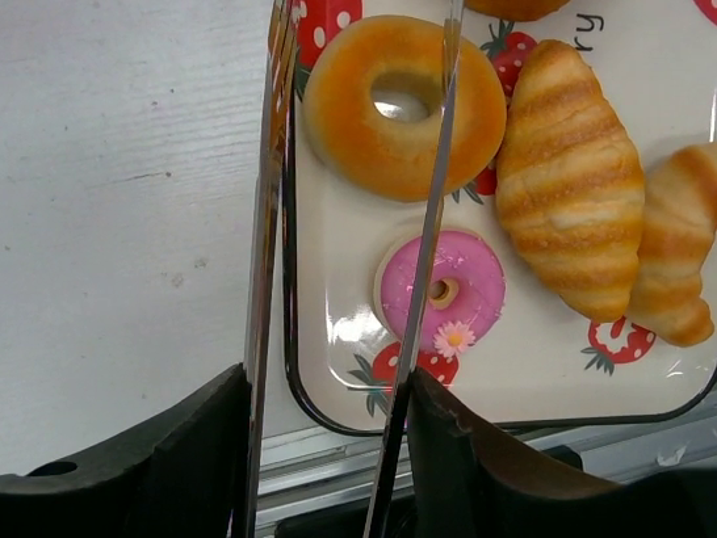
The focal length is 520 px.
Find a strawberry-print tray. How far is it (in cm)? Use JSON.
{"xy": [678, 64], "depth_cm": 28.4}
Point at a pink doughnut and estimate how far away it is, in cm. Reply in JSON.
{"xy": [468, 274], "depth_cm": 25.9}
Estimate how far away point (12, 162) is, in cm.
25.4
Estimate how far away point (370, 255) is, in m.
0.283
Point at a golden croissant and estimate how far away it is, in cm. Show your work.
Pixel: (569, 196)
Endpoints: (566, 304), (574, 49)
Apparent size = √((574 − 566)² + (304 − 49)²) = 255 px
Actual size ≈ 12.4 cm
Distance from the camera = focal length × actual size / apparent size = 520 × 12.4 / 255 = 25.3 cm
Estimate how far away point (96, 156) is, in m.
0.258
